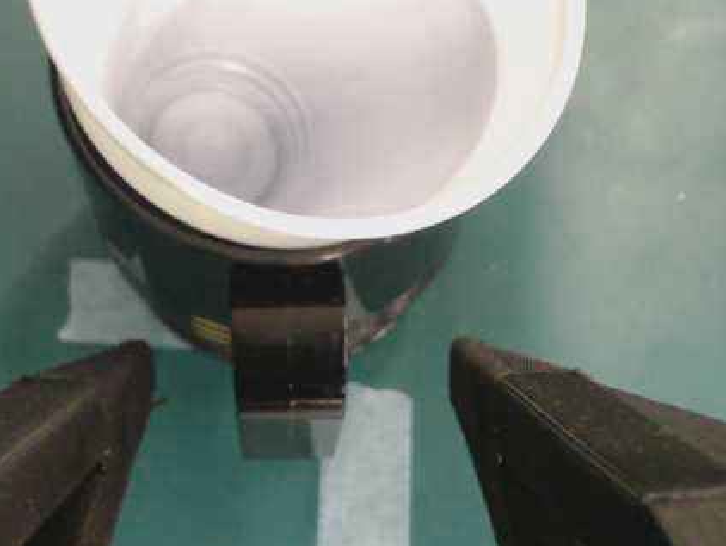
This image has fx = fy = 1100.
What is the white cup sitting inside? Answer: A black mug-like holder
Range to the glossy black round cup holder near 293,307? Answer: 162 mm
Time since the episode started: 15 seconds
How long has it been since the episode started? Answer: It has been 15 seconds since the episode started.
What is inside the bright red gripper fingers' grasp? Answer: The gripper fingers are dark, not bright red, and they aren't grasping anything.
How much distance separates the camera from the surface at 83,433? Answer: 120 mm
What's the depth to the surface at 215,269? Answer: 169 mm
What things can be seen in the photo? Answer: A white cup, a black holder with a handle, strips of pale tape, a green surface and two dark gripper fingers.
